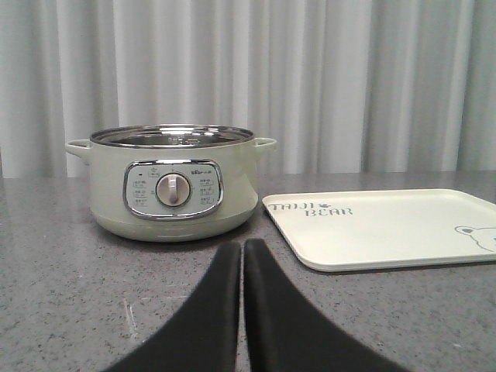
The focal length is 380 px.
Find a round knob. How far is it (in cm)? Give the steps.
Position in the image: (173, 190)
Edge pixels: (156, 190), (189, 190)
Size in pixels = 189 − 156 = 33 px
True size ≈ 3.9 cm
Depth = focal length × true size ÷ size in pixels = 380 × 3.9 ÷ 33 = 44.9 cm
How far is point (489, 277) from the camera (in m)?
0.42
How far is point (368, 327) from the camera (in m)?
0.34
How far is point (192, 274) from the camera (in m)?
0.43
